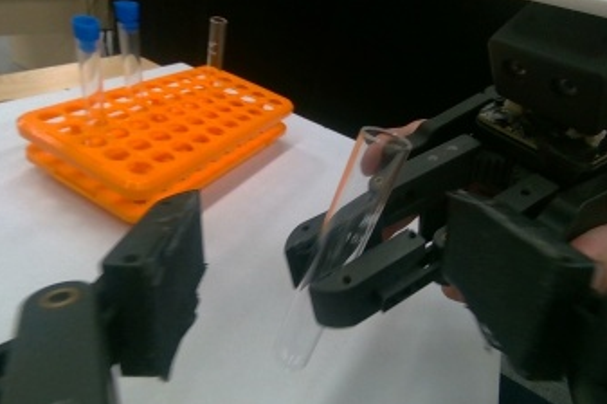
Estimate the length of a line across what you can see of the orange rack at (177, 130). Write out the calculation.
True size ≈ 23.2 cm
Edges: (53, 174), (290, 112)
Size in pixels = √((290 − 53)² + (174 − 112)²) = 245 px
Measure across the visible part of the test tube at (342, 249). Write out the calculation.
True size ≈ 1.3 cm
Edges: (318, 238), (357, 257)
Size in pixels = √((357 − 318)² + (257 − 238)²) = 43 px
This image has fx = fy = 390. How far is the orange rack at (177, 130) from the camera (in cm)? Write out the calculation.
Depth = focal length × true size ÷ size in pixels = 390 × 23.2 ÷ 245 = 36.9 cm
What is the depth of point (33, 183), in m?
0.306
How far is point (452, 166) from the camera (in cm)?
15.7
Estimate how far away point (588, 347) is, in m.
0.067
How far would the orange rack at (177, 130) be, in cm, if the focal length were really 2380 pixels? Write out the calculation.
Depth = focal length × true size ÷ size in pixels = 2380 × 23.2 ÷ 245 = 225.4 cm
